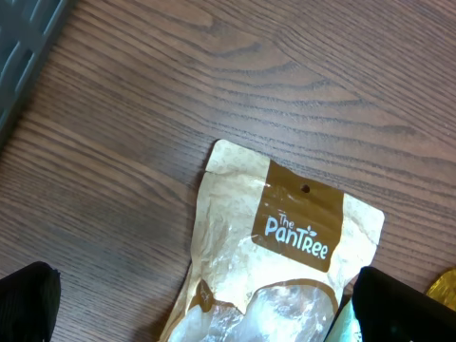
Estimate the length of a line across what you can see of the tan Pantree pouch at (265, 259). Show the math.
True size ≈ 12.3 cm
Edges: (192, 240), (348, 281)
Apparent size = √((348 − 192)² + (281 − 240)²) = 161 px
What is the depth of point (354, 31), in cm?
23.9
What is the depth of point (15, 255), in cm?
22.9
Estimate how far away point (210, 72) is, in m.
0.231
